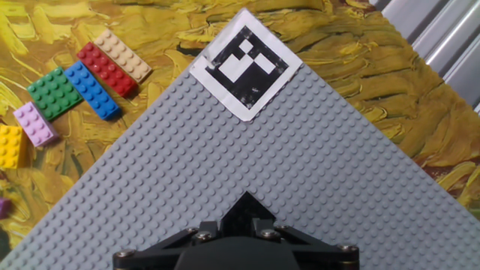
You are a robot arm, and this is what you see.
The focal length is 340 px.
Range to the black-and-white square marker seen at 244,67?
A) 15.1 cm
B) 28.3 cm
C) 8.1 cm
B) 28.3 cm
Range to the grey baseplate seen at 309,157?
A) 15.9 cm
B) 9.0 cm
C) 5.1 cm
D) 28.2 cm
D) 28.2 cm
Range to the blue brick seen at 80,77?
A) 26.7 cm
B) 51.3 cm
A) 26.7 cm
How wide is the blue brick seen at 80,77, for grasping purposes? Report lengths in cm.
1.6 cm
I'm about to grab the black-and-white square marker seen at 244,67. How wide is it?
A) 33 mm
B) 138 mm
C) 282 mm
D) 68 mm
D) 68 mm
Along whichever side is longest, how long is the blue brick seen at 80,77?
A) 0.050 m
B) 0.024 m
A) 0.050 m
